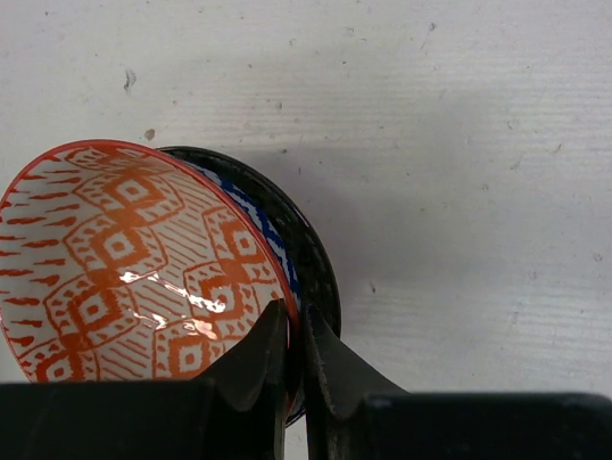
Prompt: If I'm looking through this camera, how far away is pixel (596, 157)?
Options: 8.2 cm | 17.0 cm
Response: 17.0 cm

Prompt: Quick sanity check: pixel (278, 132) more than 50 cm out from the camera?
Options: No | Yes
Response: No

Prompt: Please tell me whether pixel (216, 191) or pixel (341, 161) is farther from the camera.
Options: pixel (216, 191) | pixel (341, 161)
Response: pixel (341, 161)

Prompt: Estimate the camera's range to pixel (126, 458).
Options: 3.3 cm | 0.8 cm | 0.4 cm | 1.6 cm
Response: 3.3 cm

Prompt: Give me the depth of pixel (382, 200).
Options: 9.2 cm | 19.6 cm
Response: 19.6 cm

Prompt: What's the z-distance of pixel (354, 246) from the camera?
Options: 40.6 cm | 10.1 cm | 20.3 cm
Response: 20.3 cm

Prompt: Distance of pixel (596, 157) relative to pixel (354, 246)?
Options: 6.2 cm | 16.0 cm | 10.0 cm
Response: 10.0 cm

